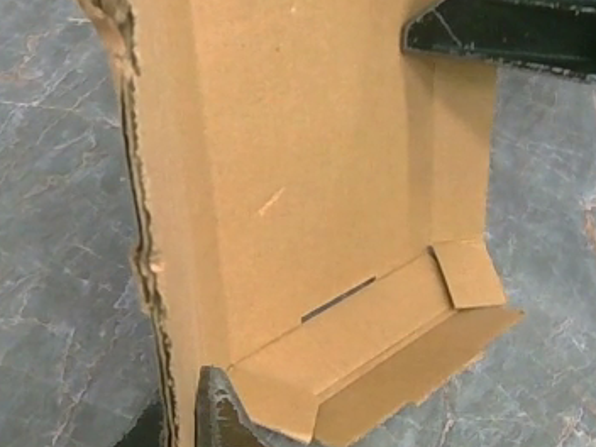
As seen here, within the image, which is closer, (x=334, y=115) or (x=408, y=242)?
(x=334, y=115)

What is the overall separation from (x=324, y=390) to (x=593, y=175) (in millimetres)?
243

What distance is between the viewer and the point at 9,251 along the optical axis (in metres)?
0.320

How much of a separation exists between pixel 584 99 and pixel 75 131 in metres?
0.319

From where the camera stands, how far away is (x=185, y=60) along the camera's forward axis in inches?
8.95

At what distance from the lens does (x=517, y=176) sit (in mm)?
433

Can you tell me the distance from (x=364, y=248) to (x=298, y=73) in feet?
0.278

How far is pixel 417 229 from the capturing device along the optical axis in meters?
0.331

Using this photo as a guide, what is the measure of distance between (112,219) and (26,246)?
0.043 meters

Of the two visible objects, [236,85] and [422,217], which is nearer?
[236,85]

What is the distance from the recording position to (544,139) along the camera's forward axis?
45.9 centimetres

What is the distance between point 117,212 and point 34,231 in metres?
0.041

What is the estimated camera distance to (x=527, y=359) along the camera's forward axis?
1.153 feet

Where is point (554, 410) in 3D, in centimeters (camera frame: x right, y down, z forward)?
(11.3, 8.4, 33.6)

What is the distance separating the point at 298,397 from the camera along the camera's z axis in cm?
28.3

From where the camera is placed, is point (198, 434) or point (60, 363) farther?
point (60, 363)

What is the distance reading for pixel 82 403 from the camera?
282 mm

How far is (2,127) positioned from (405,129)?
0.202 m

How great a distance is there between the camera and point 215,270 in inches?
10.29

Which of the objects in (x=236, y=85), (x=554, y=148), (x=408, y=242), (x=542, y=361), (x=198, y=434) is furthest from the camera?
(x=554, y=148)

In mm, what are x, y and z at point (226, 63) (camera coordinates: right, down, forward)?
(-24, -51, 241)

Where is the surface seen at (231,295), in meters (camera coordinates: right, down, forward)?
(-0.026, 0.027, 0.273)

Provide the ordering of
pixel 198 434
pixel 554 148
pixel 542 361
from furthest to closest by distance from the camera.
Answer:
1. pixel 554 148
2. pixel 542 361
3. pixel 198 434
